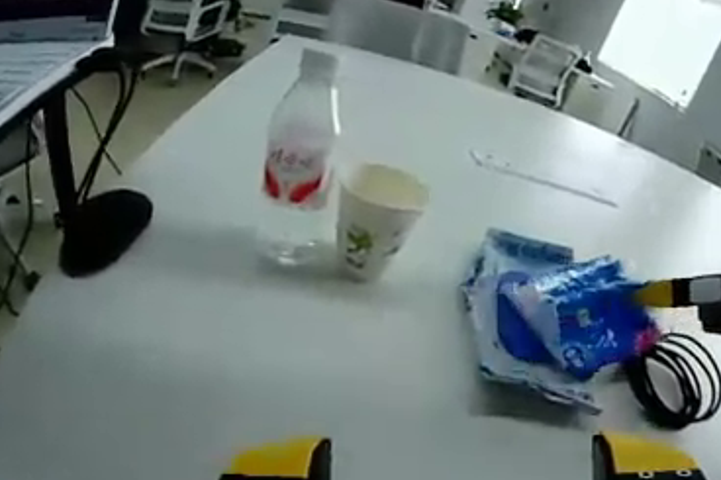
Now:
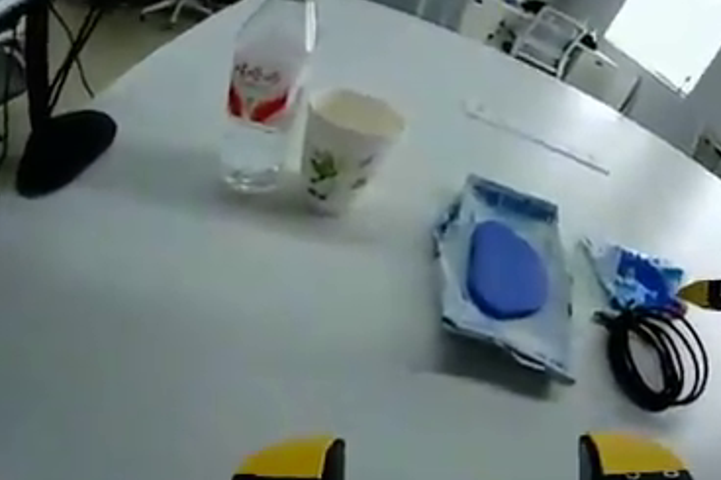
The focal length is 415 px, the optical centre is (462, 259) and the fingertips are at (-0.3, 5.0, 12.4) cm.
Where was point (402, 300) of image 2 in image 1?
[440, 354]
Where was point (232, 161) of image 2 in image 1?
[270, 237]
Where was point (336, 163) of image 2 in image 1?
[371, 236]
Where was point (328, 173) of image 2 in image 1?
[364, 244]
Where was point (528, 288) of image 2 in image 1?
[551, 330]
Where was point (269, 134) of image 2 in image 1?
[305, 212]
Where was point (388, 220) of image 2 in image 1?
[420, 280]
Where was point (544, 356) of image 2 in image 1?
[572, 391]
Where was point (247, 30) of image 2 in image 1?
[279, 117]
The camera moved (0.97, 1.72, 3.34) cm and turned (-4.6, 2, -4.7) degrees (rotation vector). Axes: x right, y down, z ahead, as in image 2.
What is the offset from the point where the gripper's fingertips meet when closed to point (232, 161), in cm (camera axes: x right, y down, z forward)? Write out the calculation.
Match in image 1: (270, 237)
Lens distortion: too large to triangulate
Depth ≈ 26.5 cm
Right of the camera ≈ -17.0 cm
Down from the camera ≈ -7.2 cm
From the fingertips = (right, down, depth) − fingertips = (-17.0, -7.2, 26.5) − (-0.3, 5.0, 12.4) = (-16.7, -12.2, 14.1) cm
Would the fingertips close on that exact spot? no
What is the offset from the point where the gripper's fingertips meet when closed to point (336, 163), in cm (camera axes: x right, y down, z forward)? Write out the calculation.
Match in image 1: (371, 236)
Lens distortion: too large to triangulate
Depth ≈ 27.2 cm
Right of the camera ≈ -8.8 cm
Down from the camera ≈ -6.6 cm
From the fingertips = (right, down, depth) − fingertips = (-8.8, -6.6, 27.2) − (-0.3, 5.0, 12.4) = (-8.5, -11.6, 14.8) cm
Would the fingertips close on that exact spot? no
